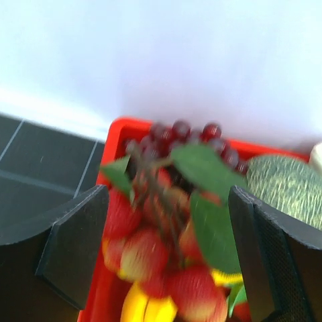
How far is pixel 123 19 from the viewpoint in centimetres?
23.7

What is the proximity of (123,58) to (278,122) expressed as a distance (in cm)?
19.4

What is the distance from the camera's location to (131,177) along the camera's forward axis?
0.219m

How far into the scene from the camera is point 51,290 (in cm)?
8.2

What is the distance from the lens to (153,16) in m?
0.229

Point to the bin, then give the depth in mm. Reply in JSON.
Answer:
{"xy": [114, 134], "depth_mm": 297}

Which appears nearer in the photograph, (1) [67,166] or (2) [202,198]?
(2) [202,198]

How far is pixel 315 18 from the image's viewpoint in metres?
0.202

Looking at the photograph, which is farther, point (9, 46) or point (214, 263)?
point (9, 46)

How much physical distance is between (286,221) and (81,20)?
0.813ft

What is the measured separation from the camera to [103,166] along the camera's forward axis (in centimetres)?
22.3

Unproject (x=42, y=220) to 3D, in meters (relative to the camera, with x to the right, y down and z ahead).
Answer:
(-0.041, 0.020, 0.091)

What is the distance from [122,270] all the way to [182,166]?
3.57 inches

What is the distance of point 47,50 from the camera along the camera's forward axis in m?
0.285

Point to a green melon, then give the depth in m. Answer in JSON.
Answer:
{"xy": [288, 188], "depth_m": 0.260}

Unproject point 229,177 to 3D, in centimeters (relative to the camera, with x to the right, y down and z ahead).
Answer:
(5.1, 1.3, 19.3)

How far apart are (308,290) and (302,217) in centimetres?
21.6

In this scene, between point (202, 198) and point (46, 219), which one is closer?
point (46, 219)

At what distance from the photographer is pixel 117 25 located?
0.798 feet
